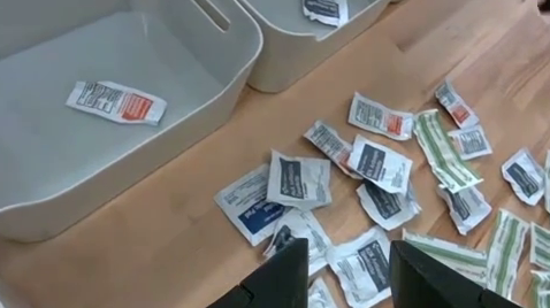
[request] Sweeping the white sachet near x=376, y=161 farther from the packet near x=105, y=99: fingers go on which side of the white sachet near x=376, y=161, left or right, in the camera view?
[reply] left
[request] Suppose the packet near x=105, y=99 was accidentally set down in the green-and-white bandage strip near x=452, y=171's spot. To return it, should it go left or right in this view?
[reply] left
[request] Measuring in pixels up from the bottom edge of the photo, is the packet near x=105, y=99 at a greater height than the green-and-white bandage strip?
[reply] yes
